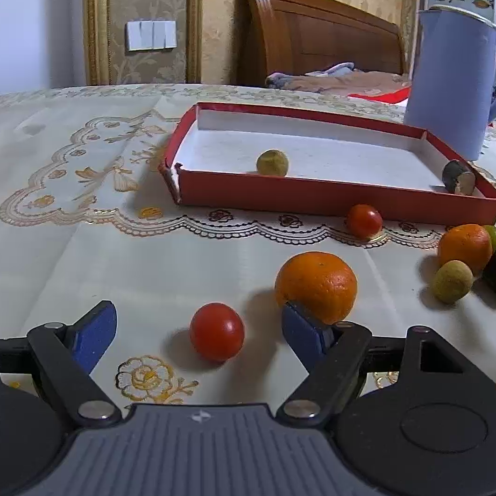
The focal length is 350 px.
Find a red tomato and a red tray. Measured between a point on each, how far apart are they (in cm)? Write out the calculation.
Red tomato: at (216, 331), depth: about 14.8 cm
Red tray: at (334, 196), depth: about 25.2 cm
Difference in the image plane: about 11.7 cm
Depth difference = 25.2 - 14.8 = 10.4 cm
Straight-line distance = sqrt(difference in the image plane^2 + depth difference^2) = sqrt(11.7^2 + 10.4^2) = 15.7 cm
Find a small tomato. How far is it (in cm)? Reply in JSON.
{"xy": [363, 221], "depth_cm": 23.5}
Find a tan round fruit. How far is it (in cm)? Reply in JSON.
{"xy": [453, 281], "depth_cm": 17.6}
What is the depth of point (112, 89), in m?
0.653
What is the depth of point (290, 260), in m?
0.179
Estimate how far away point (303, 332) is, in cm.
11.3
